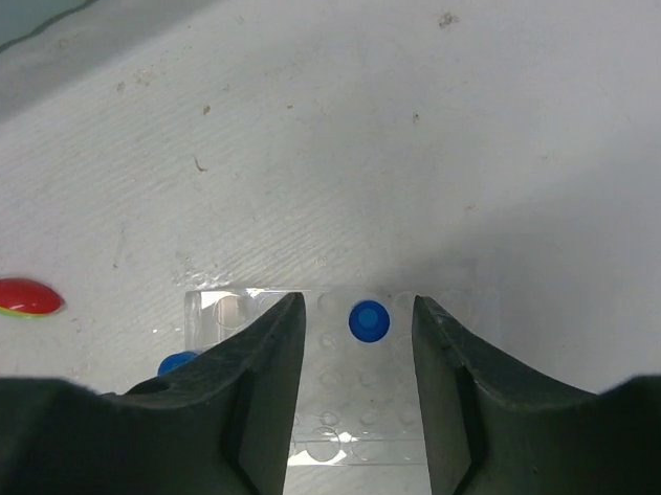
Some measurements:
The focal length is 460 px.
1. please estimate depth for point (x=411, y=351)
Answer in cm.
22.1 centimetres.
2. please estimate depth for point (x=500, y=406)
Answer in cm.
5.7 centimetres.
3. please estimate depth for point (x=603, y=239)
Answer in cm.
21.6 centimetres.
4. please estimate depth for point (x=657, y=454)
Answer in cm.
3.0 centimetres.
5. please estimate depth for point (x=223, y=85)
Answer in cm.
23.5 centimetres.
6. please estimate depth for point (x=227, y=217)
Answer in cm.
23.2 centimetres.
